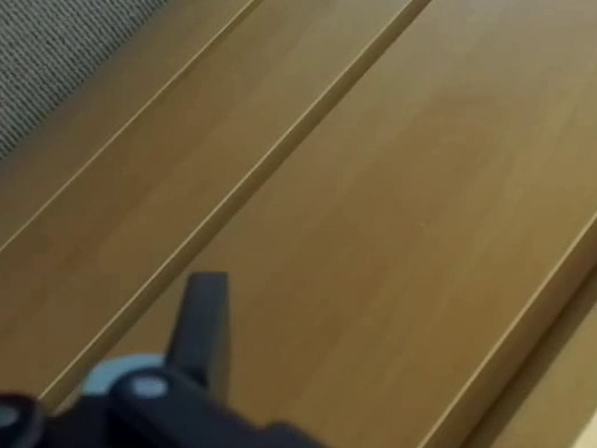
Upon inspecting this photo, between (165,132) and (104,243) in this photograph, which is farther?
(165,132)

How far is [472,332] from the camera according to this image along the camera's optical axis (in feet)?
0.924

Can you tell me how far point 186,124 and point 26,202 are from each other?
17.4cm

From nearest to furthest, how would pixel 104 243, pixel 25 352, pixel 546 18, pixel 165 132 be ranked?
pixel 546 18
pixel 25 352
pixel 104 243
pixel 165 132

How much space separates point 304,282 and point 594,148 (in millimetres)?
130

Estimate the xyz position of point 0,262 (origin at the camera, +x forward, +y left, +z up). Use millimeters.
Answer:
(610, 218, -28)

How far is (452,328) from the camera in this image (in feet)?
0.946

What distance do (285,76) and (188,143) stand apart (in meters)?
0.078

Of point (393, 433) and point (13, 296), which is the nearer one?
point (393, 433)

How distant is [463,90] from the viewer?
395 millimetres

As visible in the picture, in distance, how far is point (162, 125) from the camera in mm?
610

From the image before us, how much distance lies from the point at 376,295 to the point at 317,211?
0.082m

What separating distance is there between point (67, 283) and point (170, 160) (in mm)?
106

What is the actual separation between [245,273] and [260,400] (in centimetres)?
8.7

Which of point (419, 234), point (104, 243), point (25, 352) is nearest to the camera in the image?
point (419, 234)

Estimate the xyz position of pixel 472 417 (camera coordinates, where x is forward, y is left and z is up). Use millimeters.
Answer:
(265, -55, -61)

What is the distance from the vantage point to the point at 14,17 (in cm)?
83.2

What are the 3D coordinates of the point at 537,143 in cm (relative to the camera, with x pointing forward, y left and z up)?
(33.4, -9.5, 3.2)

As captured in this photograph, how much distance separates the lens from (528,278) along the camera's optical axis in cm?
28.4

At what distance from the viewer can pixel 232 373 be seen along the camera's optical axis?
0.345 meters

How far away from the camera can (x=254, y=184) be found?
0.460 metres

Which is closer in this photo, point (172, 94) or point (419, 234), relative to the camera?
point (419, 234)

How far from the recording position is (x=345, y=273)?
34.9 centimetres
